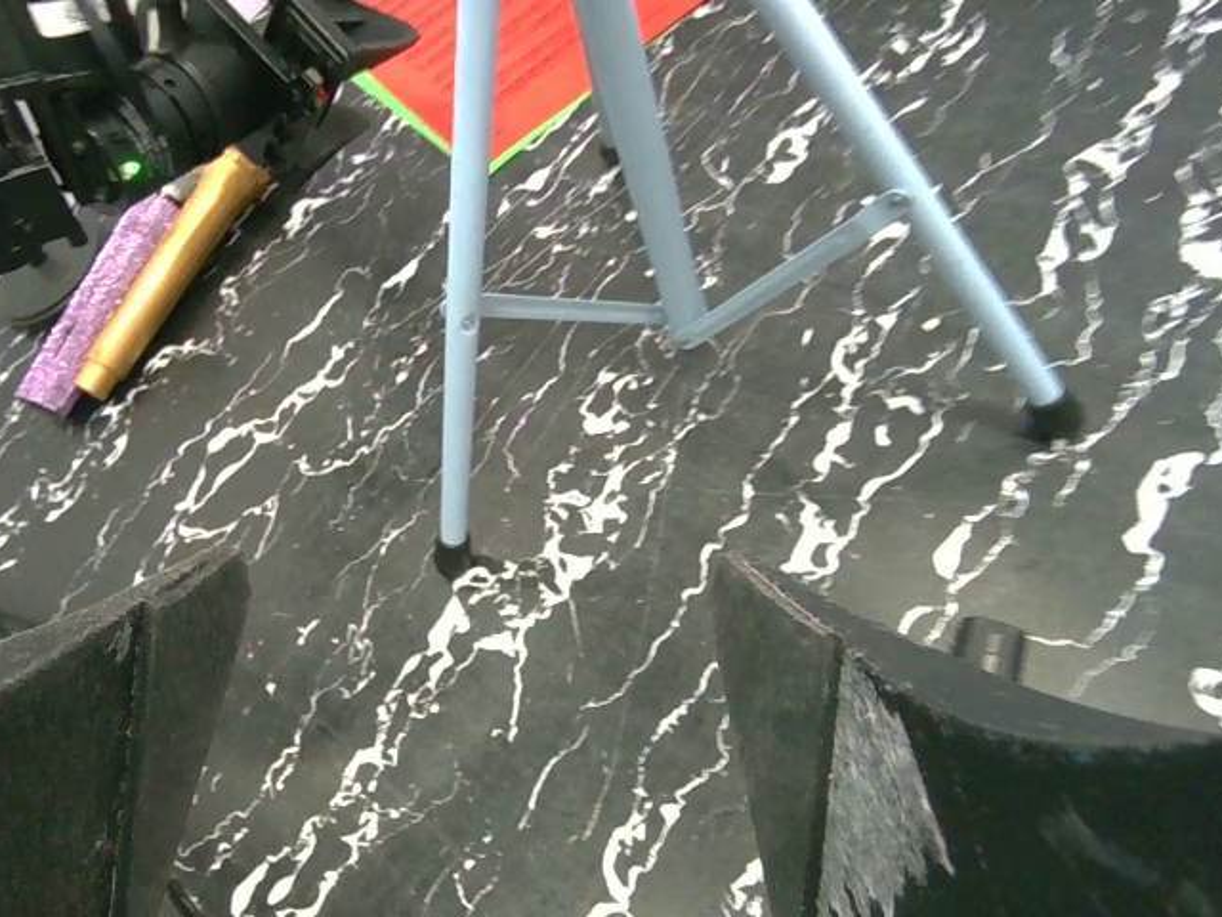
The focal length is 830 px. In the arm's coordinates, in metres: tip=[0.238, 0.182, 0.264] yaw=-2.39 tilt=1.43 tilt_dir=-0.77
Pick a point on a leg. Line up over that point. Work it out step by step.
Leg: pixel (457, 383)
Spot straight below the gripper: (693, 792)
Error right in the image: about -0.061 m
Error up in the image: about 0.147 m
Image right, in the arm's axes = (cos(yaw), sin(yaw)) = (cos(-2.39), sin(-2.39)) = (-0.731, -0.683)
Image up, in the arm's axes = (-sin(yaw), cos(yaw)) = (0.683, -0.731)
Move = error right * image right + error up * image up = -0.061 * (-0.731, -0.683) + 0.147 * (0.683, -0.731) = (0.145, -0.066) m
Goal = tip + move = (0.238, 0.182) + (0.145, -0.066) = (0.383, 0.116) m
Distance to move = sqrt(0.145^2 + (-0.066)^2) = 0.159 m
Lined up before the move (within 0.02 m)? 0.159 >= 0.02, so no
